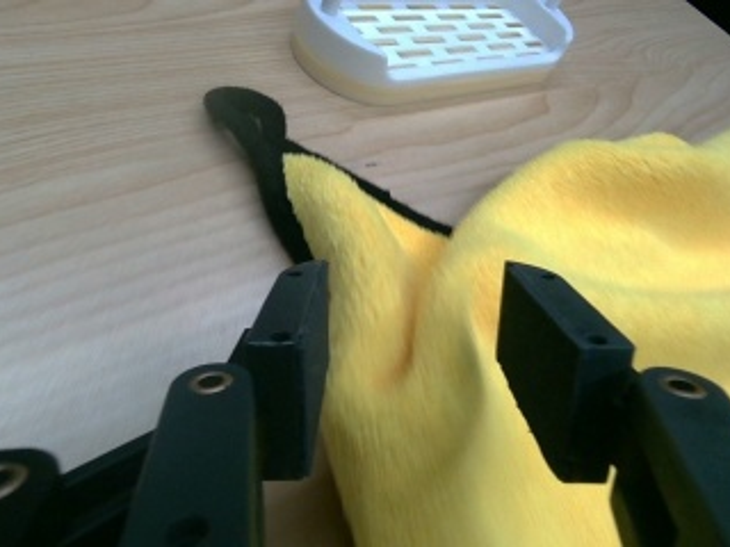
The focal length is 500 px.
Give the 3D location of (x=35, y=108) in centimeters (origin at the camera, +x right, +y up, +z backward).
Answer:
(-10.9, 5.5, -16.3)

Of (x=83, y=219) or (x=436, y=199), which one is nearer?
(x=83, y=219)

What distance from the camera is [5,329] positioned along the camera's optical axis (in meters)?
0.123

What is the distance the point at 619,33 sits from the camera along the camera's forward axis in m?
0.373

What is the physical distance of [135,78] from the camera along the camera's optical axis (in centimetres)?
18.5

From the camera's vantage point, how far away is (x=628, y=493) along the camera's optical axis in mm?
67

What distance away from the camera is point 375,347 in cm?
12.5

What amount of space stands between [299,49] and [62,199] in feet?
0.395

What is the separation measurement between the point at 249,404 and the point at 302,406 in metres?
0.013

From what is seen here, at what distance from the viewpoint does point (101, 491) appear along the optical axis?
2.45 inches

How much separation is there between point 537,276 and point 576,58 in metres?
0.287

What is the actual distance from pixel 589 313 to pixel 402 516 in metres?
0.053

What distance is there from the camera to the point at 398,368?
0.413ft

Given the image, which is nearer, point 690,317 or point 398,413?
point 398,413

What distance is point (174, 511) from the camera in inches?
1.86

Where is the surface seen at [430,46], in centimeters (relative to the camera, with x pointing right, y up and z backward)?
(3.2, 11.2, -24.3)

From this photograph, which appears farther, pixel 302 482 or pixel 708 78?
pixel 708 78

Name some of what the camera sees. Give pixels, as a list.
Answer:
- cloth [617, 320]
